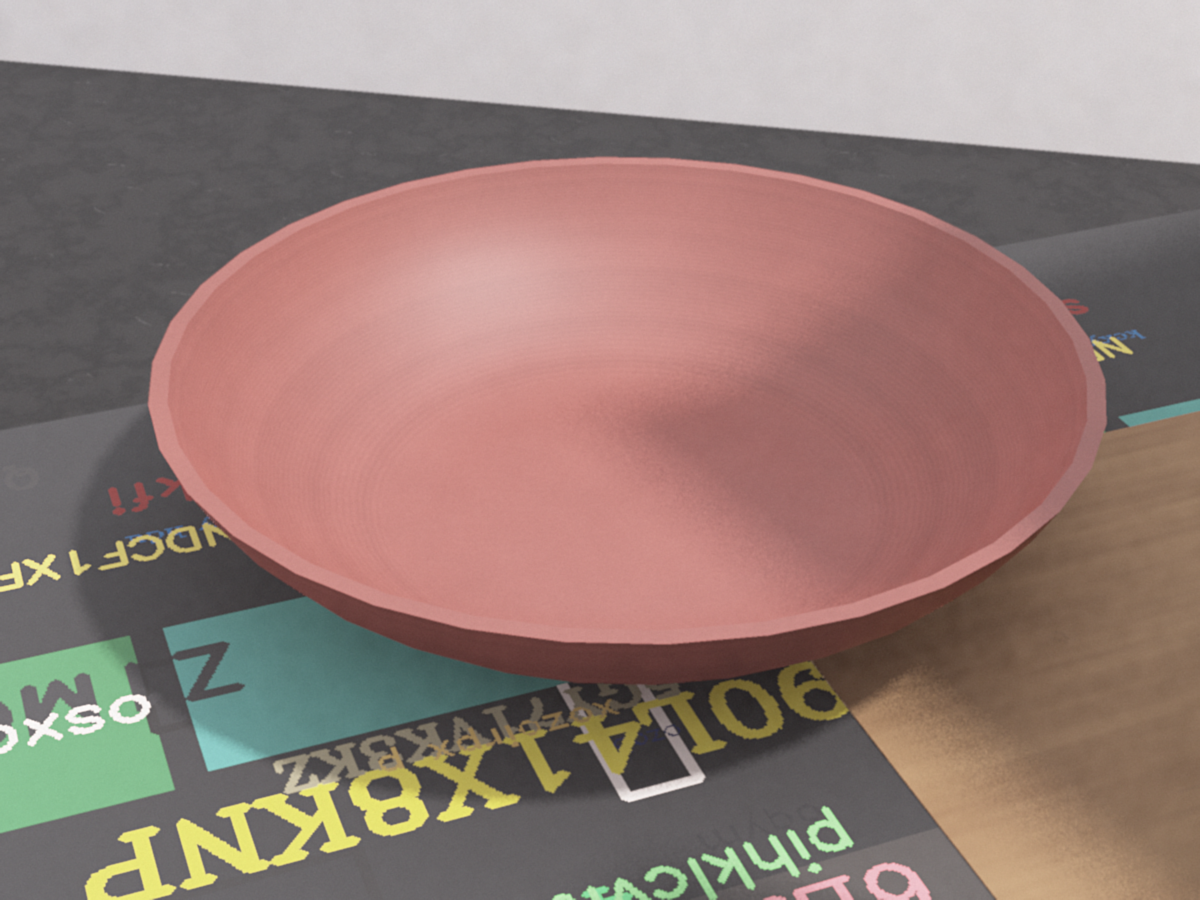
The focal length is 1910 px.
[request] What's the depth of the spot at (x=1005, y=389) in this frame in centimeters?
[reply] 33.8
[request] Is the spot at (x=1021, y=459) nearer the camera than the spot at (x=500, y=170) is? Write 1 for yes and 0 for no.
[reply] 1
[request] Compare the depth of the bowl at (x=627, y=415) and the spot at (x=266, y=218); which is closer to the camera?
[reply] bowl at (x=627, y=415)
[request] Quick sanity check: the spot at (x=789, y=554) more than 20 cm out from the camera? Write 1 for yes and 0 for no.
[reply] 1
